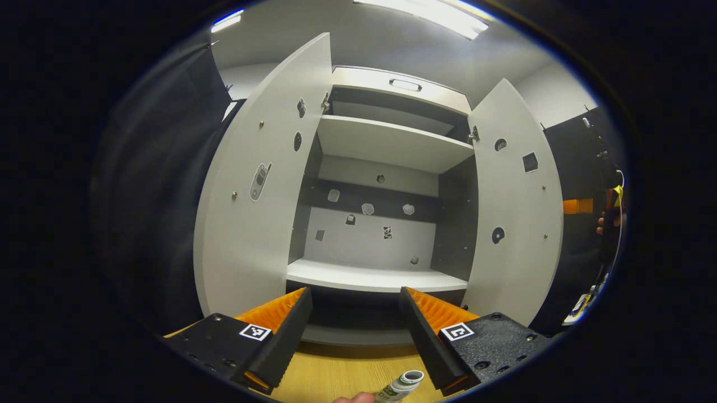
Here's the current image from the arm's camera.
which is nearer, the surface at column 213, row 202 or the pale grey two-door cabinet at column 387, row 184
Looks like the surface at column 213, row 202.
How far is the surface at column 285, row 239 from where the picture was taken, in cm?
I'd estimate 32.6 cm.
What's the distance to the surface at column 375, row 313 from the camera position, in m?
Approximately 0.556 m.
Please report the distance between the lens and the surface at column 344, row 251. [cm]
About 64.4 cm from the camera.
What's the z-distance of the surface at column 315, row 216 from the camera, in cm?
Approximately 65.2 cm.
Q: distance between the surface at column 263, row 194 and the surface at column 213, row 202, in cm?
My estimate is 9.9 cm.
